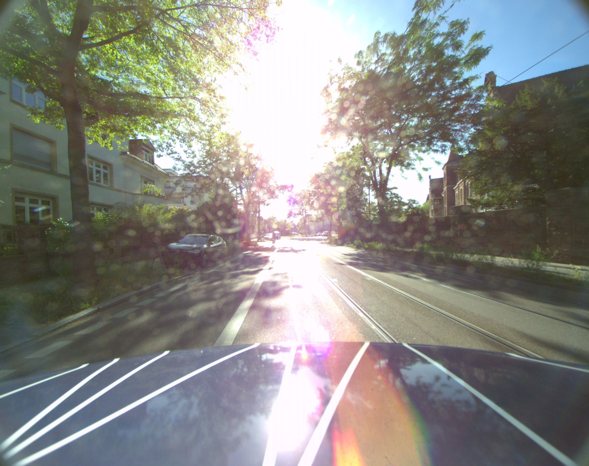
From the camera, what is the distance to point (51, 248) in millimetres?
7814

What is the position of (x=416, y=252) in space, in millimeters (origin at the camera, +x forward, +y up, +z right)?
(11311, -1039, 6476)

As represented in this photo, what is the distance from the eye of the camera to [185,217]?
2199cm

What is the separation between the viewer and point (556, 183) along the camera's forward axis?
1252cm

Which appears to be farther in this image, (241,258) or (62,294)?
(241,258)

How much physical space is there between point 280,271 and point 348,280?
317cm

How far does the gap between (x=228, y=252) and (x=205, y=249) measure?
5236 millimetres

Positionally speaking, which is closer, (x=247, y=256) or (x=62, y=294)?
(x=62, y=294)

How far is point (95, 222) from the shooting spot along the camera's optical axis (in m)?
12.8

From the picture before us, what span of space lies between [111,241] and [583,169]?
24.2 meters

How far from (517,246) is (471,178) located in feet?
27.0

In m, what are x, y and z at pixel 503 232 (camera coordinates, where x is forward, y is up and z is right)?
(10.20, 0.01, 9.98)

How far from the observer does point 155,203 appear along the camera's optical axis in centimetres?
1983

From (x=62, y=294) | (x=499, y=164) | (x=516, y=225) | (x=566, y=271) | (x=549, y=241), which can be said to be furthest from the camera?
(x=499, y=164)

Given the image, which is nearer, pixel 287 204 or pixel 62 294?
pixel 62 294

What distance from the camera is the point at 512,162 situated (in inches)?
597

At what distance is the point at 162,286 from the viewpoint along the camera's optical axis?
22.8 ft

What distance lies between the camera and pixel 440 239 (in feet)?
46.8

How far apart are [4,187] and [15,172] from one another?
951 mm

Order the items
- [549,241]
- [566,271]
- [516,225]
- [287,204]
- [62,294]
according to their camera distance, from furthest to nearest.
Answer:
[287,204], [516,225], [549,241], [566,271], [62,294]

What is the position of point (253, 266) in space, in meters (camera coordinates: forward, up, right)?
(10.97, -1.75, -2.14)

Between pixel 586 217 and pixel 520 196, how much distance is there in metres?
9.86

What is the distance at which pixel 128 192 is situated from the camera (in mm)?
18107
